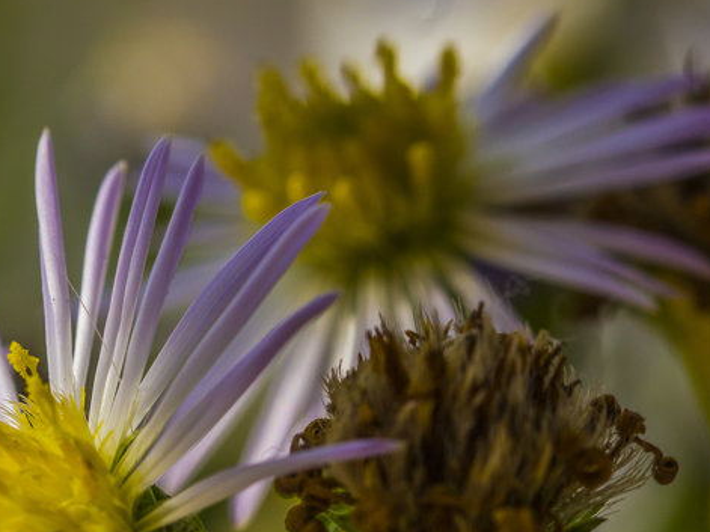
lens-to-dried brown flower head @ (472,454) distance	3.8 in
